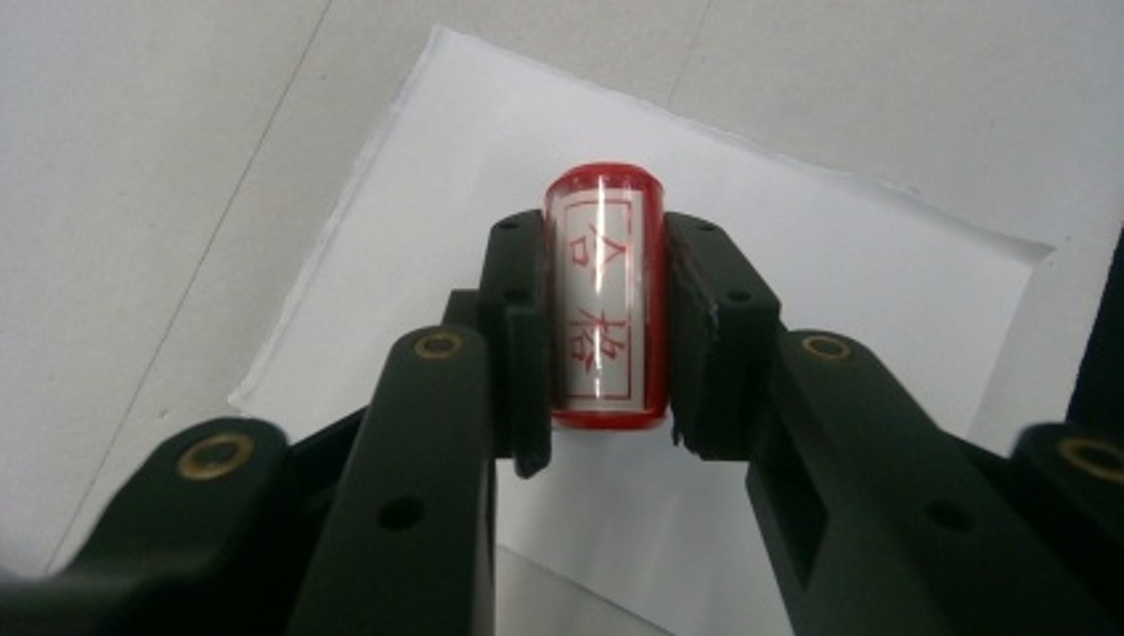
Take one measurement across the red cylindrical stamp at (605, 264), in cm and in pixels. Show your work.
True span ≈ 4.8 cm
Endpoints: (601, 164), (612, 427)
Apparent span = √((612 − 601)² + (427 − 164)²) = 263 px
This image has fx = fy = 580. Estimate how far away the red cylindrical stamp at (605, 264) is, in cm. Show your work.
Distance = focal length × true span / apparent span = 580 × 4.8 / 263 = 10.6 cm
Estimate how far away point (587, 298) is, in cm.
10.2
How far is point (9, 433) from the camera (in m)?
0.14
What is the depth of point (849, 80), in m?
0.14
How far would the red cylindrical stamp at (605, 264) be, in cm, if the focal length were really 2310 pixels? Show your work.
Distance = focal length × true span / apparent span = 2310 × 4.8 / 263 = 42.2 cm
